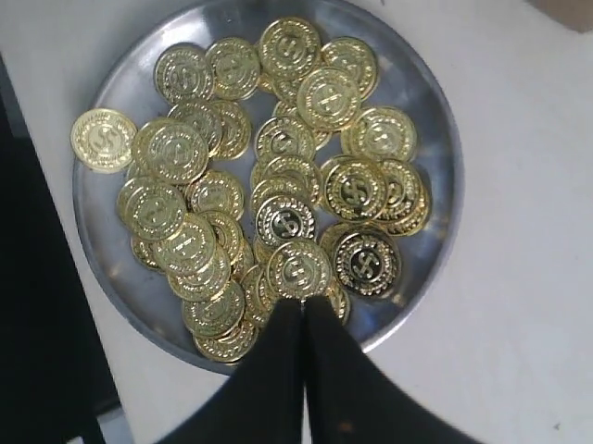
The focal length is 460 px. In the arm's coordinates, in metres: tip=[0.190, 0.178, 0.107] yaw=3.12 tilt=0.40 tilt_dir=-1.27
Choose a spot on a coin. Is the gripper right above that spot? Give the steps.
Coin: at (295, 268)
Spot straight below the gripper: (320, 272)
Error right in the image ~ -0.013 m
Error up in the image ~ 0.002 m
Image right, in the arm's axes = (cos(yaw), sin(yaw)) = (cos(3.12), sin(3.12)) = (-1.000, 0.022)
Image up, in the arm's axes = (-sin(yaw), cos(yaw)) = (-0.022, -1.000)
Move = error right * image right + error up * image up = -0.013 * (-1.000, 0.022) + 0.002 * (-0.022, -1.000) = (0.013, -0.002) m
Target = tip + move = (0.190, 0.178) + (0.013, -0.002) = (0.203, 0.176) m
Distance to move = sqrt(0.013**2 + (-0.002)**2) = 0.013 m
Lined up (within 0.02 m)? 0.013 < 0.02, so yes
